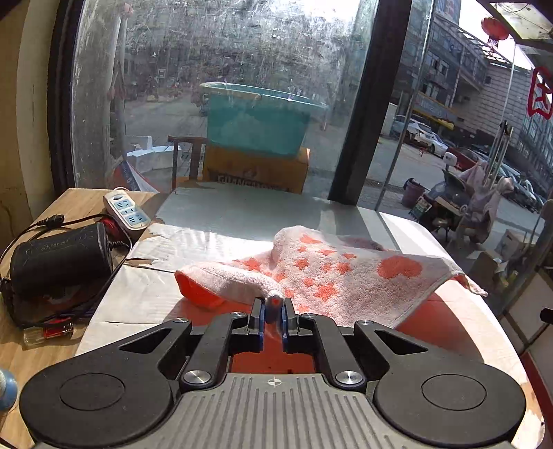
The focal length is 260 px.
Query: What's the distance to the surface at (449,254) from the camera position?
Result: Somewhere near 2.183 m.
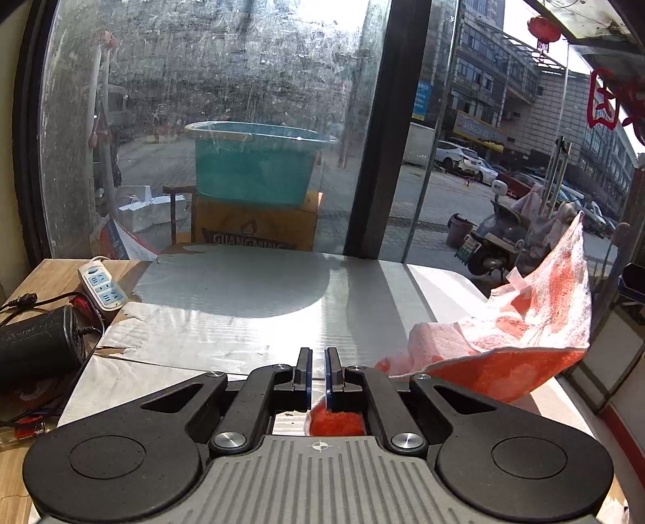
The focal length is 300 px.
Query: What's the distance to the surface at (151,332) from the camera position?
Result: Somewhere near 0.342 m.
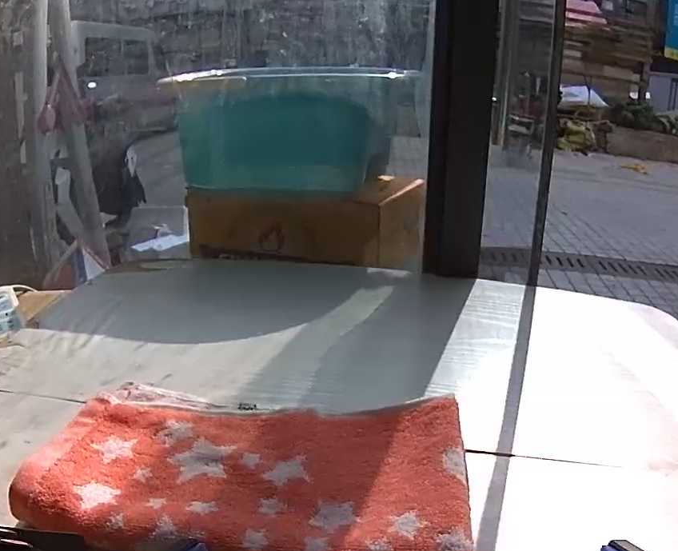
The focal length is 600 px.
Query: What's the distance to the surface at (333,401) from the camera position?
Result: Somewhere near 0.410 m.
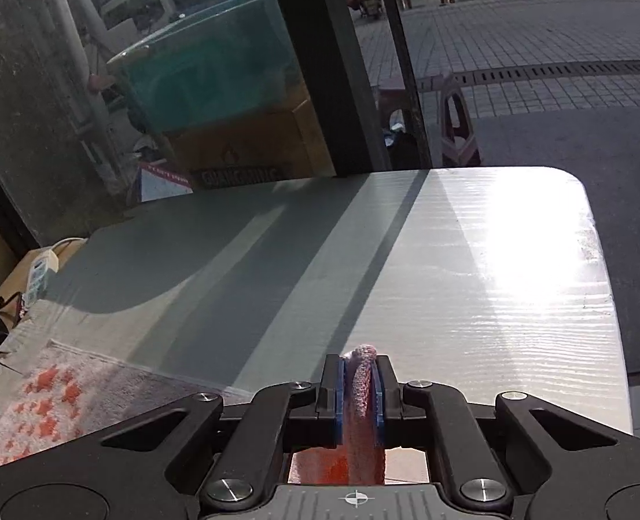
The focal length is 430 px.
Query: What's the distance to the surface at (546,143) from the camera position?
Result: Somewhere near 1.936 m.
